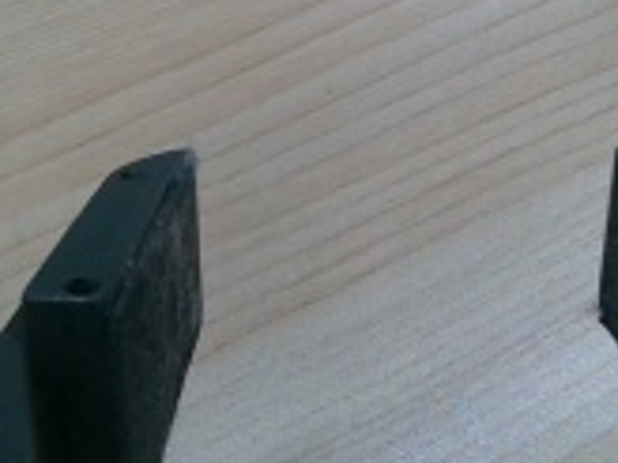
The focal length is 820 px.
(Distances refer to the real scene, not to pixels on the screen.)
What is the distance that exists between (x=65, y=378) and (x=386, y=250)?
0.347ft

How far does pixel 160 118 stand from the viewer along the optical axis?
7.66 inches

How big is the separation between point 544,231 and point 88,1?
13.4 centimetres

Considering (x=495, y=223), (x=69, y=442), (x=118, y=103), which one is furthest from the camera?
(x=118, y=103)

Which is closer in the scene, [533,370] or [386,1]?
[533,370]

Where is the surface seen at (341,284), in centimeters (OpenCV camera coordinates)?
(0.7, 1.0, 16.8)

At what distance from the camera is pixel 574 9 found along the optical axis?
0.20 m

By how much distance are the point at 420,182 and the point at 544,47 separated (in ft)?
0.16

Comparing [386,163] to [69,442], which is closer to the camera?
[69,442]

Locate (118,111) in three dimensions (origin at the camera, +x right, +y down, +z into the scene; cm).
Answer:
(-4.6, -2.9, 19.7)

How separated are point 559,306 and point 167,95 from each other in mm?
103

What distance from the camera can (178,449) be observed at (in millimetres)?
155

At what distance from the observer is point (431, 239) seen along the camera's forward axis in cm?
17.2

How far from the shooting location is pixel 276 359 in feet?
0.53

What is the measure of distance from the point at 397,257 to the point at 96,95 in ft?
0.28

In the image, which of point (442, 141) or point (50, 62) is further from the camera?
point (50, 62)

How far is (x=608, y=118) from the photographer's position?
0.18 metres

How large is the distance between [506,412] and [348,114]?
76mm

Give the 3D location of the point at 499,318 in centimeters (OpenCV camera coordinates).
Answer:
(3.7, 1.7, 16.1)

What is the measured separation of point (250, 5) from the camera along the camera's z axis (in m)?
0.21

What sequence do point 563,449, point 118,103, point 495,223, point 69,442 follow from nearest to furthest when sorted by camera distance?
point 69,442 < point 563,449 < point 495,223 < point 118,103

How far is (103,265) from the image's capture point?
0.08m

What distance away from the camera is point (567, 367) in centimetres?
15.5
